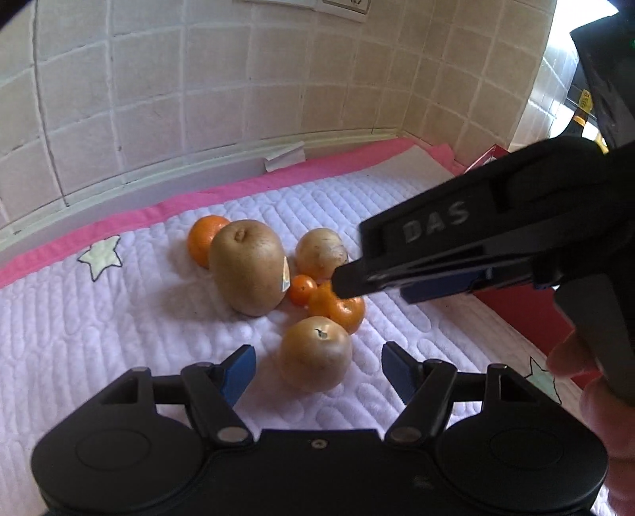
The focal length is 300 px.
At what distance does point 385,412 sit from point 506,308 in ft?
0.521

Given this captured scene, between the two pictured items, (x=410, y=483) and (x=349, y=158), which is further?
(x=349, y=158)

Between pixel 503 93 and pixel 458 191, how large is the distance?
40.2cm

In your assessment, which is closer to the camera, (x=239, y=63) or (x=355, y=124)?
(x=239, y=63)

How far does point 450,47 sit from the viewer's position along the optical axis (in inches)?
12.75

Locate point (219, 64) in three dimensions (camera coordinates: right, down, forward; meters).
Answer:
(-0.103, -0.221, 0.235)

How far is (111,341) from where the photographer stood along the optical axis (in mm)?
167

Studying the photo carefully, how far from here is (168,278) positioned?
8.28 inches

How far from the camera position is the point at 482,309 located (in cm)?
24.8

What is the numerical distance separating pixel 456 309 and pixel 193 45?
356mm

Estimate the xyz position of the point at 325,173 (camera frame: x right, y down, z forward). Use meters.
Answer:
(0.008, -0.130, 0.352)

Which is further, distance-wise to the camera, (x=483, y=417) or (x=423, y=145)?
(x=423, y=145)

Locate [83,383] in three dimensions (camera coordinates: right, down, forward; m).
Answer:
(-0.156, 0.070, 0.141)

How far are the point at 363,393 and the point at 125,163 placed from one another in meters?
0.313

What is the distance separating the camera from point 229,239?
0.174 m

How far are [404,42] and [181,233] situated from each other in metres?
0.418

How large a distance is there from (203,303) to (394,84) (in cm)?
43.0

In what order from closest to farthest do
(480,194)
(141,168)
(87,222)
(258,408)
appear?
(480,194)
(258,408)
(87,222)
(141,168)

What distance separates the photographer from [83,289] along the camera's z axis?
183mm

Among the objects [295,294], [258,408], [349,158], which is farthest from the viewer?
[349,158]

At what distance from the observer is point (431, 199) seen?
79mm

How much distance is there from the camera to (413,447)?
5.6 centimetres

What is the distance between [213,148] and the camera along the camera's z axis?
307 mm
